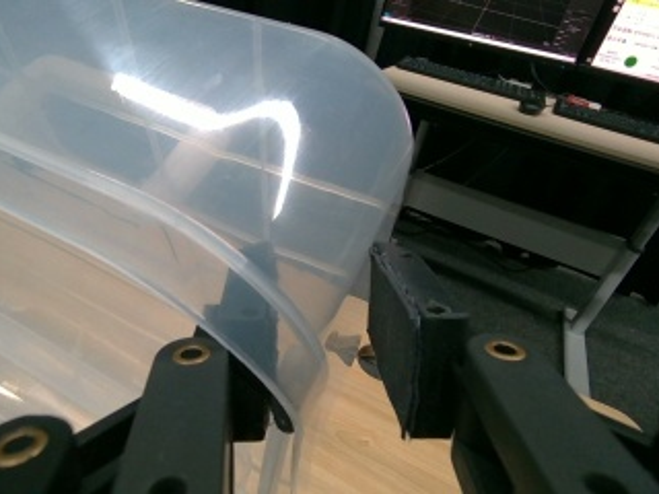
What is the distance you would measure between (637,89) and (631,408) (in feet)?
3.138

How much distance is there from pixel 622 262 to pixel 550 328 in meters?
0.341

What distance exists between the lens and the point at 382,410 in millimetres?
402

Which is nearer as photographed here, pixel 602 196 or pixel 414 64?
pixel 414 64

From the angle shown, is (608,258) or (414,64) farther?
(608,258)

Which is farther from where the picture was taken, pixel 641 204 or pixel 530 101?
pixel 641 204

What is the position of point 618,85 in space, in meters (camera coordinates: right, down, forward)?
(0.856, -0.482, 1.417)

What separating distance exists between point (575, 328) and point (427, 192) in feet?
2.325

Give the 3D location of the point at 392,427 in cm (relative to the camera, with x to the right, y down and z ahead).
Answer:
(5.3, 15.5, 39.0)

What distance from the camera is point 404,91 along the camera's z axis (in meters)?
1.142

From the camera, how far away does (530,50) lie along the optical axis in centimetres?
136.2

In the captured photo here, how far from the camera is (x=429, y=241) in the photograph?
2.077 metres

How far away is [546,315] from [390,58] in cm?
115.6

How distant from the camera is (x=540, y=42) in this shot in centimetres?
135.0

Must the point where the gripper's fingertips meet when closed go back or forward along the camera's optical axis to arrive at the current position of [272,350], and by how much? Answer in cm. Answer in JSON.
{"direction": "back", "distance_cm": 3.5}

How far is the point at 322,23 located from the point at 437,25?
1.952 ft

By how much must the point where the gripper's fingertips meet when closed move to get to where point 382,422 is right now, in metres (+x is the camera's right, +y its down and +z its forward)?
(0.047, 0.145, 0.278)

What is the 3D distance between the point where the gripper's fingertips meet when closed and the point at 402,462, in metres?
0.307

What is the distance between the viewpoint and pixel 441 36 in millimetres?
1411

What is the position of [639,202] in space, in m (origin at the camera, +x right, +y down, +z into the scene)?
(1.061, -0.153, 1.647)

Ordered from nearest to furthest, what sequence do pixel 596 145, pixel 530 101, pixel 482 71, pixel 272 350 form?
pixel 272 350
pixel 596 145
pixel 530 101
pixel 482 71

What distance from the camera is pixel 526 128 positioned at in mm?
1084

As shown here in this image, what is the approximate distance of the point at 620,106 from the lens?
1.439 metres

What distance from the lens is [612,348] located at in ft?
5.547

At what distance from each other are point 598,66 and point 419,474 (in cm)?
137.2

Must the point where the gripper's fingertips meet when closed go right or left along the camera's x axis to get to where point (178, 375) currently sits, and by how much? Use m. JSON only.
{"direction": "left", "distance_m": 0.019}

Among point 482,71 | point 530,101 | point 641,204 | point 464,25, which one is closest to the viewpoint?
point 530,101
